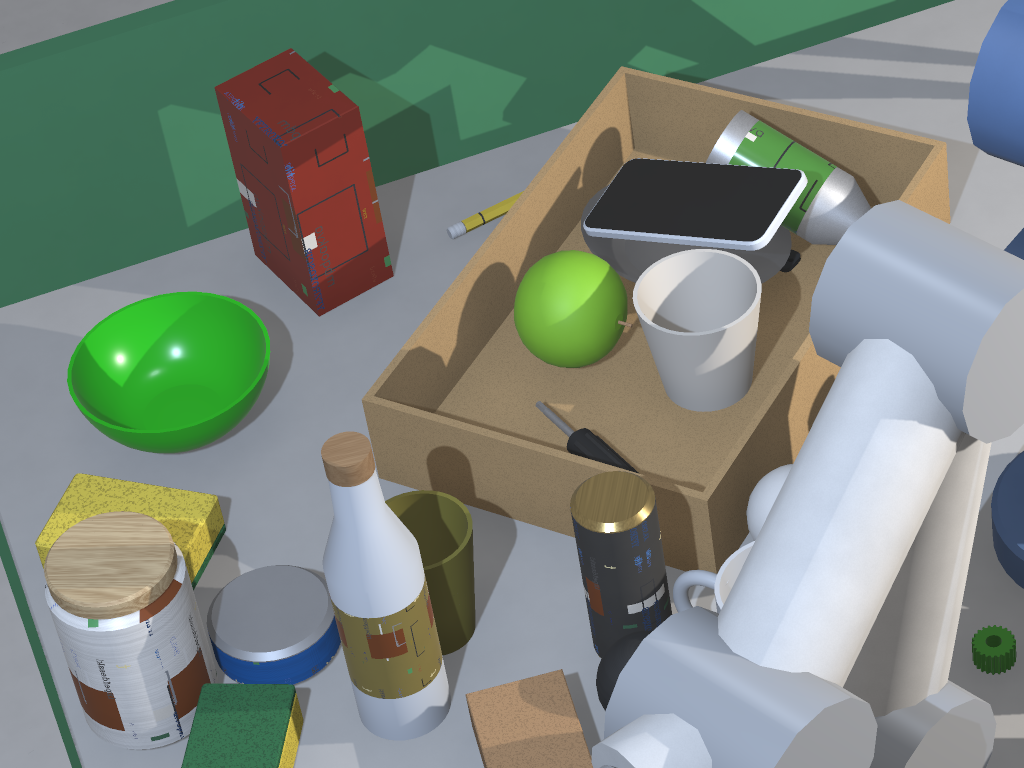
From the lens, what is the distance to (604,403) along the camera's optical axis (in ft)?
7.635

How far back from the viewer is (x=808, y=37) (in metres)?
2.676

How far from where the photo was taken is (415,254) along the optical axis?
2.473 metres

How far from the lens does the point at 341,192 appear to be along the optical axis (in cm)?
238.3

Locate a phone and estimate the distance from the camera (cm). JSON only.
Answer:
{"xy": [696, 203], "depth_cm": 234.9}

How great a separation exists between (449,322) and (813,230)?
27.0cm

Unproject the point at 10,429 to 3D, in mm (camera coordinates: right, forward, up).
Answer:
(-357, 2392, -32)

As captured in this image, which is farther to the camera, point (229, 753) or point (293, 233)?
point (293, 233)

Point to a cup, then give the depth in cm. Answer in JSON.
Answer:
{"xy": [701, 325], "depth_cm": 233.6}

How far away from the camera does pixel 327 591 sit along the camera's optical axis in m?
2.187

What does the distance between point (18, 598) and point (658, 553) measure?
84.7 centimetres

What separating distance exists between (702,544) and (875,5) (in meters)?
0.666

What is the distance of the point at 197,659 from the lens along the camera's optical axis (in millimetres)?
2129

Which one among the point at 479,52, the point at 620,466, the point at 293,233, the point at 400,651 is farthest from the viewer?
the point at 479,52

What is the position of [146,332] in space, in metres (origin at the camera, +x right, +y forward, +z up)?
(-0.261, 2.400, 0.037)

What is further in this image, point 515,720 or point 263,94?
point 263,94

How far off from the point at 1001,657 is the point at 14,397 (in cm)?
75.4

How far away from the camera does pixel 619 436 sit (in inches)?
90.61

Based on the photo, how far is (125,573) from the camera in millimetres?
2076
